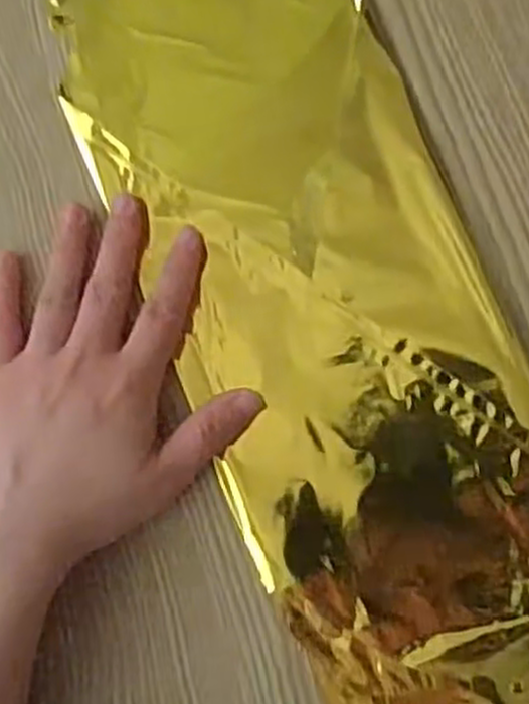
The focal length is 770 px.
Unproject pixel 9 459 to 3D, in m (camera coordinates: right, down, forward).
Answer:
(-0.100, 0.042, 0.302)

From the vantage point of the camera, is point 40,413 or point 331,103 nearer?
point 40,413

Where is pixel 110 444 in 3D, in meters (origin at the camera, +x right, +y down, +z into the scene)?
(-0.061, 0.036, 0.303)

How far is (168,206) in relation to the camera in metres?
0.34

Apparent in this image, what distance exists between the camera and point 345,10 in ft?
1.12

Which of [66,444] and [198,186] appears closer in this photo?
[66,444]

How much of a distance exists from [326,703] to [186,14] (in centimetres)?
30.4

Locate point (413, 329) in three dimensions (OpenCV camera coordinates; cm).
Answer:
(6.3, -0.9, 32.5)

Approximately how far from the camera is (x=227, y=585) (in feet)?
1.06

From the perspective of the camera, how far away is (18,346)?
0.33m

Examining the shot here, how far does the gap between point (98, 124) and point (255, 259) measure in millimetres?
94

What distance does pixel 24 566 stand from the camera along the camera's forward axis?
283 millimetres

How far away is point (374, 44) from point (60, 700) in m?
0.31

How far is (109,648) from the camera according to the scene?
0.32 m

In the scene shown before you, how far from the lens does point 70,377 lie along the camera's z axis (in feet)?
1.03

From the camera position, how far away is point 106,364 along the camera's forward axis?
31.6cm

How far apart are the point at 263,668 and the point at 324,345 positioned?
0.14 m

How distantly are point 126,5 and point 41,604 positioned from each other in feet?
0.86

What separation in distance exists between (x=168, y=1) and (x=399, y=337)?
0.602 ft

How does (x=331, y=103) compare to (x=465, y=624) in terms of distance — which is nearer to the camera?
(x=465, y=624)

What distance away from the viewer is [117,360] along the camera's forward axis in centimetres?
31.6
